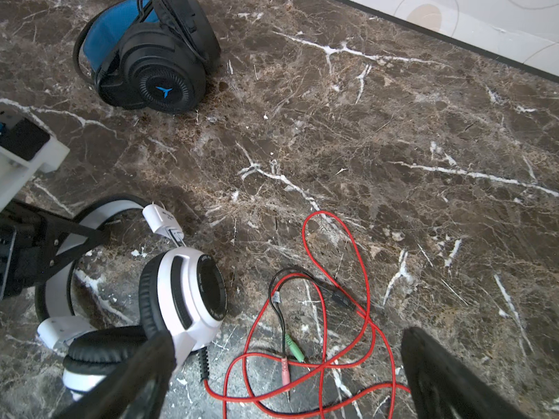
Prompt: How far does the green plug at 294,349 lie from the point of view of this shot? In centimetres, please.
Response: 27.5

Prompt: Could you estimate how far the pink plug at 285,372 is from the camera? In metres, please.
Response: 0.268

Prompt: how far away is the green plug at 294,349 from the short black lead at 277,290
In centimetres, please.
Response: 6.7

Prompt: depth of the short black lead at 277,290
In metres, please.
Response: 0.275

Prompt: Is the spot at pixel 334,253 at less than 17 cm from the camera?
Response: no

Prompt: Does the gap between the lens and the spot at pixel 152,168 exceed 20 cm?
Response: yes

